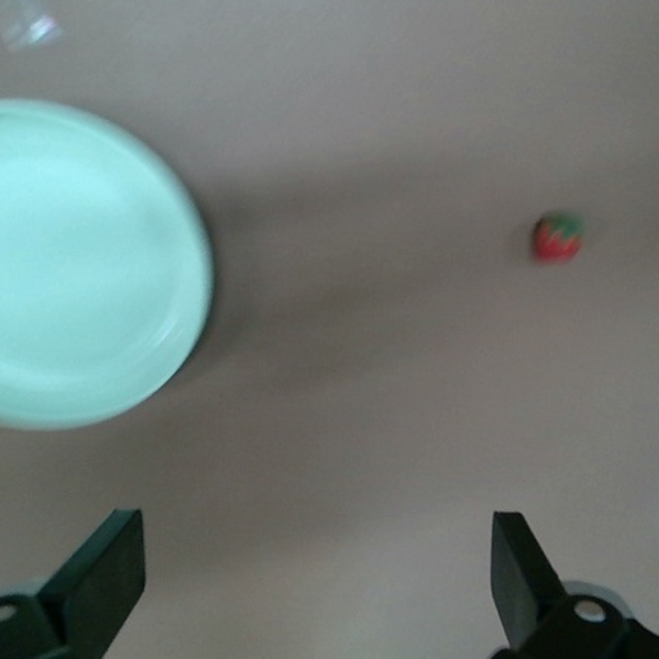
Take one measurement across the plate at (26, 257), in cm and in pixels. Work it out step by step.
Real span: about 20.4 cm
Edges: (40, 102), (40, 428)
Span in the image = 428 - 102 = 326 px
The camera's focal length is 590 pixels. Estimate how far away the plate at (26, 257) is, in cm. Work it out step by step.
Distance from the camera = focal length * real span / span in the image = 590 * 20.4 / 326 = 36.9 cm
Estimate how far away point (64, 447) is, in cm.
41.3
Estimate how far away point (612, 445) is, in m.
0.487
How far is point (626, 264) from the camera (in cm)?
43.5
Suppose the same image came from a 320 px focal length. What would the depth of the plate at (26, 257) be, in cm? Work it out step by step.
Distance from the camera = focal length * real span / span in the image = 320 * 20.4 / 326 = 20.0 cm
